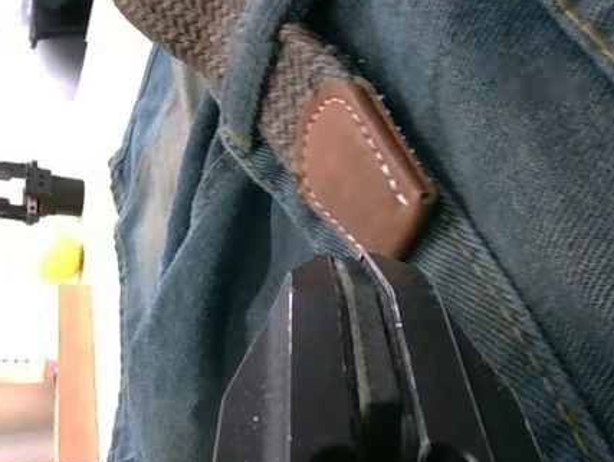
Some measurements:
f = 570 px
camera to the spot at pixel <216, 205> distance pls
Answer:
Approximately 18.9 cm
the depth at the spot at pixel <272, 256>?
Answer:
Approximately 18.2 cm
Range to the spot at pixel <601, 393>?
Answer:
Approximately 8.2 cm
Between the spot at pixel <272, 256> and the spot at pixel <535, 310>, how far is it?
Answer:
Approximately 10.3 cm
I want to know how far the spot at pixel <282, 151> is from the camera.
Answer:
Approximately 13.2 cm
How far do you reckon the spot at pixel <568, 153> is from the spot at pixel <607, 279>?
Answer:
Approximately 2.0 cm
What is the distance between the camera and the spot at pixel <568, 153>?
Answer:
Approximately 8.7 cm
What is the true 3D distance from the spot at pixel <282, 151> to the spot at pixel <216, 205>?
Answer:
Approximately 6.2 cm
